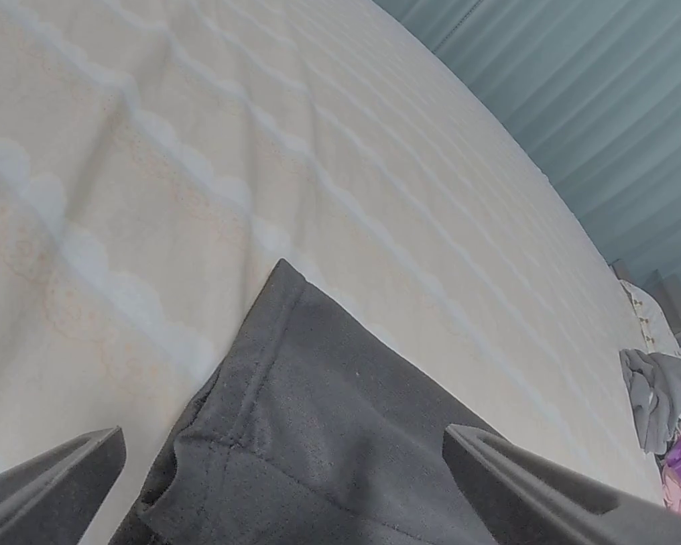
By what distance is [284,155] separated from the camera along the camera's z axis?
0.213 meters

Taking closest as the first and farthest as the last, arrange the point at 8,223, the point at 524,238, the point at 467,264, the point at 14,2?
1. the point at 8,223
2. the point at 14,2
3. the point at 467,264
4. the point at 524,238

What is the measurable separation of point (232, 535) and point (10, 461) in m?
0.072

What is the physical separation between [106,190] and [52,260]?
0.041 metres

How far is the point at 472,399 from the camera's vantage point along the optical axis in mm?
219

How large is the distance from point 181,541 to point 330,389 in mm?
82

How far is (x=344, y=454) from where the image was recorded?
13.2cm

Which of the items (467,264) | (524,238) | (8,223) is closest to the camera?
(8,223)

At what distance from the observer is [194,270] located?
0.444 feet

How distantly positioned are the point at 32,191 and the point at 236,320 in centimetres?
9.8

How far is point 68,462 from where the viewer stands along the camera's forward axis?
58 mm

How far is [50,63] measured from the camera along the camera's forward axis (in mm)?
130

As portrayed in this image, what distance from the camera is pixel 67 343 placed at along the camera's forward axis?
91 mm

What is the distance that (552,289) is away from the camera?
45.9cm

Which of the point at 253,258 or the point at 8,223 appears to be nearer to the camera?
the point at 8,223

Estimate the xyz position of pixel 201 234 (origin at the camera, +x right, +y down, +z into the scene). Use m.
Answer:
(-0.061, -0.017, 0.145)

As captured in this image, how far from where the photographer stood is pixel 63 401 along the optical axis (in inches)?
3.25

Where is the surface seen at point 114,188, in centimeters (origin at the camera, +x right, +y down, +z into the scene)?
(-9.6, -3.7, 12.6)

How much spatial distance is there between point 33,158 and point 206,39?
0.639 feet

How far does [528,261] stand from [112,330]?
473 mm

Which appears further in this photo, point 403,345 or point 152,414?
point 403,345

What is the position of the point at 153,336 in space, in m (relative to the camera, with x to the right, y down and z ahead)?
(-0.067, 0.024, 0.112)

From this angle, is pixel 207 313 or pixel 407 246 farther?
pixel 407 246
